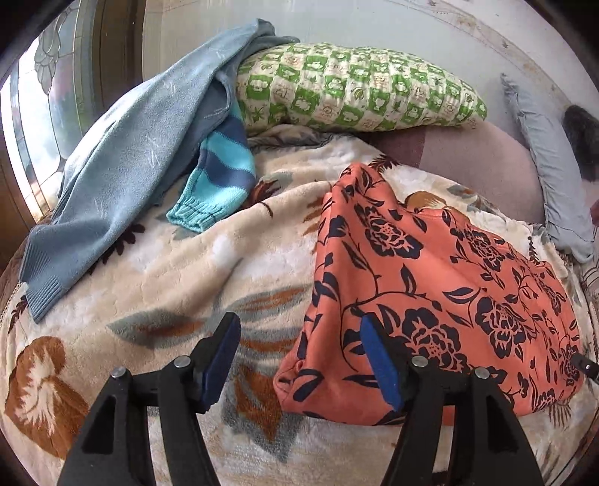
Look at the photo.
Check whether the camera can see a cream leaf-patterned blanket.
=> Yes
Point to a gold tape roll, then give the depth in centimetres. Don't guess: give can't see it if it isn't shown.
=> can't see it
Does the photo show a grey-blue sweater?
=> Yes
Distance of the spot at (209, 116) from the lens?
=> About 24.8 centimetres.
